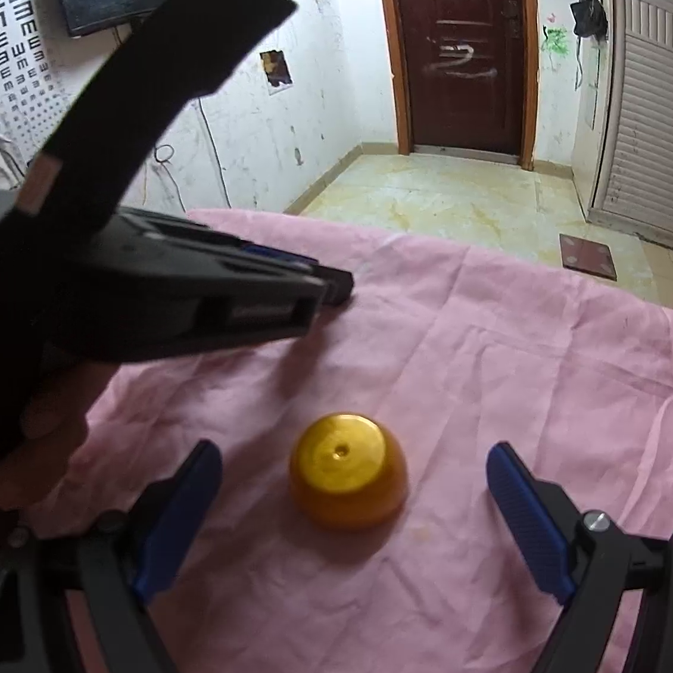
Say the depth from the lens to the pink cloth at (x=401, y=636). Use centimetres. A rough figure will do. ~9 centimetres.
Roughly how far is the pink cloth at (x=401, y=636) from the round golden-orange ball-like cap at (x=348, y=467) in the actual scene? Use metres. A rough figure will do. ~0.06 metres.
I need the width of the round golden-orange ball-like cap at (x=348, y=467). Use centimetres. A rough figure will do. ~4 centimetres.
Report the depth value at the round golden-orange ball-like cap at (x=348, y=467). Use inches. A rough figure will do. ~4 inches.
